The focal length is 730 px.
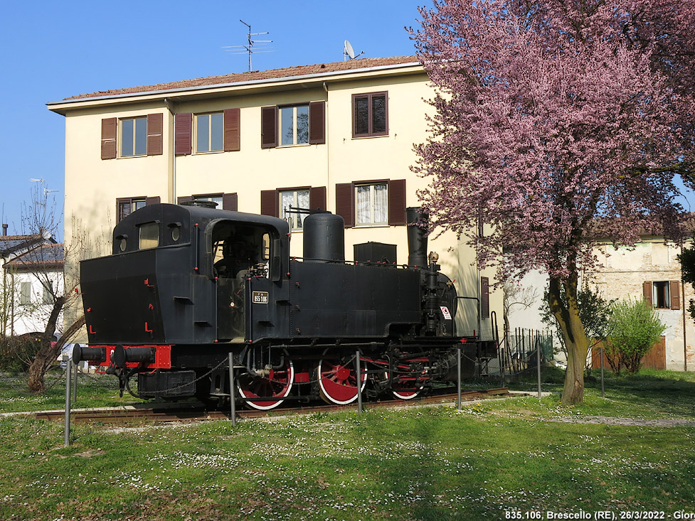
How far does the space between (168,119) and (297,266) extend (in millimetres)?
15122

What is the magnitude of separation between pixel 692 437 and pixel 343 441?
18.0 feet

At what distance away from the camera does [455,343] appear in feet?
57.2

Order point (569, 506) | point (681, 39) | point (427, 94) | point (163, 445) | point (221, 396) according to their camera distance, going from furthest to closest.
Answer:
point (427, 94)
point (681, 39)
point (221, 396)
point (163, 445)
point (569, 506)

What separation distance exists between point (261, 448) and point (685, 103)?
1100cm

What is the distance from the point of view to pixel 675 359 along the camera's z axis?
37628 millimetres

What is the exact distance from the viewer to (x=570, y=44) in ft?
48.9

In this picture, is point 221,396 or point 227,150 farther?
point 227,150

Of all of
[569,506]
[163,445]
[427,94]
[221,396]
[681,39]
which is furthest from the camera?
[427,94]

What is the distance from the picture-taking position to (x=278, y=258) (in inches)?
532

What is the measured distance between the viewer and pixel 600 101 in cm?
1372

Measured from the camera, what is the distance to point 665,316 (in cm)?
3794

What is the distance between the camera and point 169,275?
39.8 feet

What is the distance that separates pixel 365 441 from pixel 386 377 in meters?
5.45

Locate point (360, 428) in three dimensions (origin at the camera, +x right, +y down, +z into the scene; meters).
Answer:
(0.20, 2.66, 11.51)

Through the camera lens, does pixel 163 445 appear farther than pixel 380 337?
No

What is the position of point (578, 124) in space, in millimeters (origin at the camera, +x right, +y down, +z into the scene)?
(4499, -2644, 14109)

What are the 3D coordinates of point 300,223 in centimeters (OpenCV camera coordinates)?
(-163, -129, 2526)

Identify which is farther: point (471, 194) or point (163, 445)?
point (471, 194)

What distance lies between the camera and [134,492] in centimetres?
739

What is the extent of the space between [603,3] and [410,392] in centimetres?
925

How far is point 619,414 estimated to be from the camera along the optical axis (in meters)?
14.7

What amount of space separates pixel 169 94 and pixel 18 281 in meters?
16.7
